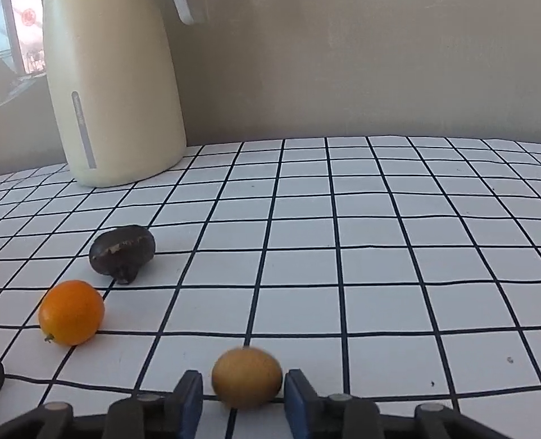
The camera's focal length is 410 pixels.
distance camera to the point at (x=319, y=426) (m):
0.09
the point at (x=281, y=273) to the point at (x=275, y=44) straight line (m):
0.31
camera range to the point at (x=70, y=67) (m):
0.34
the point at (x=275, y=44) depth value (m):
0.45
